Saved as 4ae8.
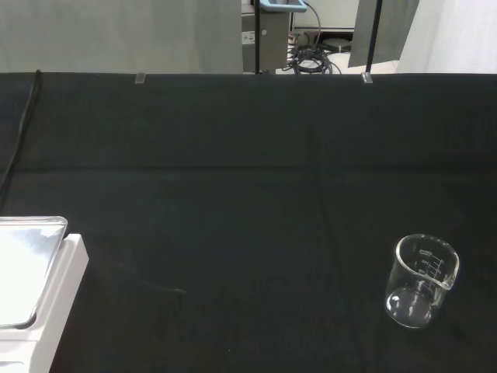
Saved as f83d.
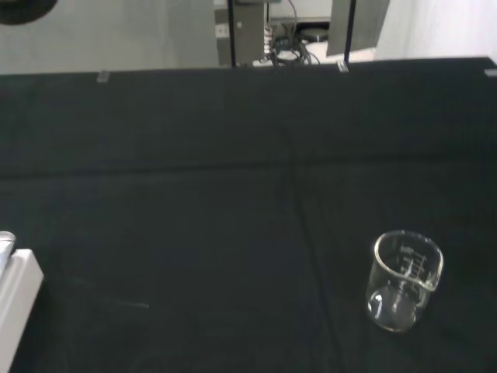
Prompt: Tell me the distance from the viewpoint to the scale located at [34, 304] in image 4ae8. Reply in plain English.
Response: The scale located at [34, 304] in image 4ae8 sits about 521 millimetres away.

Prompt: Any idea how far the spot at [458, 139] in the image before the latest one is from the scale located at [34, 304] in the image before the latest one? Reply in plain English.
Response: ~759 millimetres

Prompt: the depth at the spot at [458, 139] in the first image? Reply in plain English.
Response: I'd say 895 millimetres.

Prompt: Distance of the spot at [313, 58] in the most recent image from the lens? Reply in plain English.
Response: It's about 2628 millimetres away.

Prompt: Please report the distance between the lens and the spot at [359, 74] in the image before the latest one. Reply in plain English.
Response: 1074 millimetres from the camera.

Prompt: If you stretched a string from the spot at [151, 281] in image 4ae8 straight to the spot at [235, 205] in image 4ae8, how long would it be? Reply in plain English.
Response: roughly 185 millimetres

